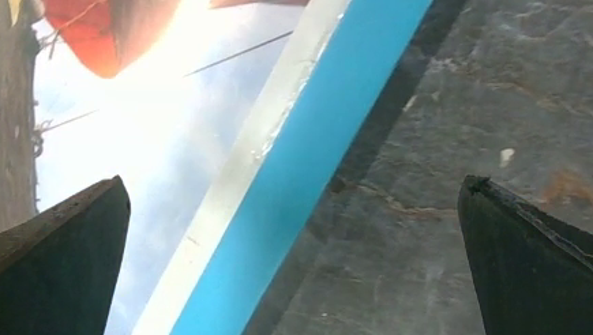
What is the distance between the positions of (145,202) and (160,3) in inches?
2.51

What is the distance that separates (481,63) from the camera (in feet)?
0.576

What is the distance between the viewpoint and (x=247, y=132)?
18.1 cm

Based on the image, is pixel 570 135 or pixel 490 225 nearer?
pixel 490 225

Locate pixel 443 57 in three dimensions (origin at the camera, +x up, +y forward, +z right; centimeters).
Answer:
(3.4, 17.8, 4.5)

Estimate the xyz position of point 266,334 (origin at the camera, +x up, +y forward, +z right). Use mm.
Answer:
(-57, 206, -10)

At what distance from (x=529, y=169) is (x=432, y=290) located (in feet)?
0.161

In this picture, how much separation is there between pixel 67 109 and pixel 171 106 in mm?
37

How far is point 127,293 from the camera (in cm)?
19.9

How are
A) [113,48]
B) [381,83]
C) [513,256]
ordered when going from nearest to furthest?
[513,256] → [381,83] → [113,48]

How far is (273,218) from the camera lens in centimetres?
17.9

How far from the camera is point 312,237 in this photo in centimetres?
19.7

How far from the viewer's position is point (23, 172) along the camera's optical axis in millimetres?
200

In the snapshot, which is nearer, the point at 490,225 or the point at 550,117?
the point at 490,225

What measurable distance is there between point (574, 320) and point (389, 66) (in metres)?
0.092

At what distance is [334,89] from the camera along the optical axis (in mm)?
168

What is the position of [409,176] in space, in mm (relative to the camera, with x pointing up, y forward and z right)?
(-2, 186, 36)

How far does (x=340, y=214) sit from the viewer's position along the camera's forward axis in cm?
19.3

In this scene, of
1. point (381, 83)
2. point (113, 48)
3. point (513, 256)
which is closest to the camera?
point (513, 256)

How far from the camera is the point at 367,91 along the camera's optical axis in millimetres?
166

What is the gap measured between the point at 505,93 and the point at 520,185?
0.094 ft

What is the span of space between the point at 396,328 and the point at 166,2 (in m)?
0.128

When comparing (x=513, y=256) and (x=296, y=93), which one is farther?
(x=296, y=93)
